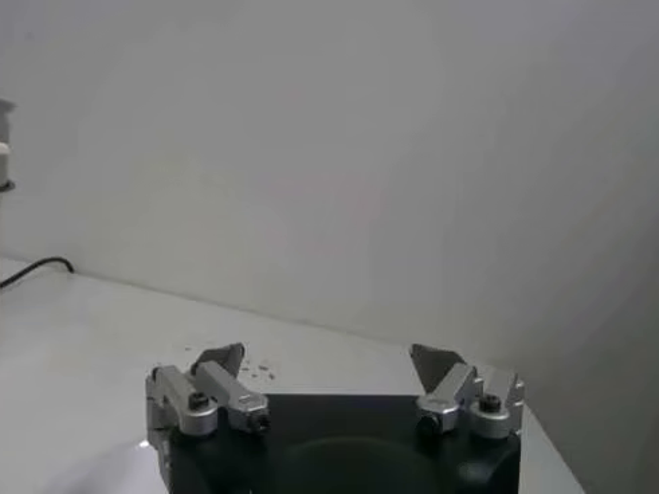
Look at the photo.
Give the 3D distance separating the surface at (340, 187) and the surface at (434, 287). No need to be exact.
181 millimeters or so.
Can you tell how far the surface at (400, 329) is from the camera? No need to be exact.
It's about 601 millimeters away.
Could you estimate how far the surface at (89, 351) is from the camera? No need to be exact.
About 420 millimeters from the camera.
Where along the depth axis is the surface at (430, 79), counting from the camera? No need to be exact.
About 544 millimeters.
How far back from the lens is the surface at (340, 187)? No need to be exact.
About 577 millimeters.
